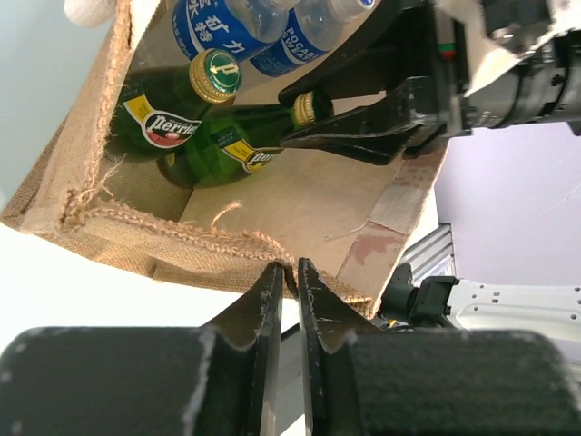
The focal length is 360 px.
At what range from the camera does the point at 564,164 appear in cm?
64.5

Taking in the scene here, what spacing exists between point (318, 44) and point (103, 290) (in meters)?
0.290

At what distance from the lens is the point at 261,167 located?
0.302 metres

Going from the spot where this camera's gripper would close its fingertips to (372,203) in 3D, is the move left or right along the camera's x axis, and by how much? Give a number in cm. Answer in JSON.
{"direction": "right", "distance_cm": 5.7}

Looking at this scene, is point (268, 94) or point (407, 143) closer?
point (407, 143)

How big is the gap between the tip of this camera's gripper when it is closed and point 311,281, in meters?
0.037

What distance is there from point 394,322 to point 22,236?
53.6cm

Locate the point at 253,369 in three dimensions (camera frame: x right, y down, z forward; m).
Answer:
(-0.006, 0.024, 0.057)

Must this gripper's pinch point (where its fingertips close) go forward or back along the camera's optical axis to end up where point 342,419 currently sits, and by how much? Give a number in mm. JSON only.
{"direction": "back", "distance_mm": 104}

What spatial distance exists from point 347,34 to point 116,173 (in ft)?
0.791

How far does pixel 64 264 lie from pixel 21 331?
0.060m

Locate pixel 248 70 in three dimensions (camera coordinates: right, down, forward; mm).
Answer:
(-43, -143, 337)

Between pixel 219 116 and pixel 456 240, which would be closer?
pixel 219 116

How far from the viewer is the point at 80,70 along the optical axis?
0.313 metres

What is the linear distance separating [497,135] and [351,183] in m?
0.598

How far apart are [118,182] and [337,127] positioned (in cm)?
22.1

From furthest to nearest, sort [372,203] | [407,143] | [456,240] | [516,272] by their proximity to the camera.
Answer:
[456,240]
[516,272]
[372,203]
[407,143]

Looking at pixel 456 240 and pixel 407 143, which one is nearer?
pixel 407 143

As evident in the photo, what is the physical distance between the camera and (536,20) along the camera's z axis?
0.125 m

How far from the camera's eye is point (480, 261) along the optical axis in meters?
0.808

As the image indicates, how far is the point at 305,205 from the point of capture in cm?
27.4

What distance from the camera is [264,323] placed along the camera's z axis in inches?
3.17

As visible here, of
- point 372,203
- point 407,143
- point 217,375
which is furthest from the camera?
point 372,203

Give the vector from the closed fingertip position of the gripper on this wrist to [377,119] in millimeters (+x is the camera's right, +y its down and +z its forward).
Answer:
(49, -74, 48)

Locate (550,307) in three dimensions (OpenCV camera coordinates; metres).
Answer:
(0.303, 0.102, 0.414)

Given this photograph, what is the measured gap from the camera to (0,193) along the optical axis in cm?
27.7

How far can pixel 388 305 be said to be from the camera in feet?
1.965
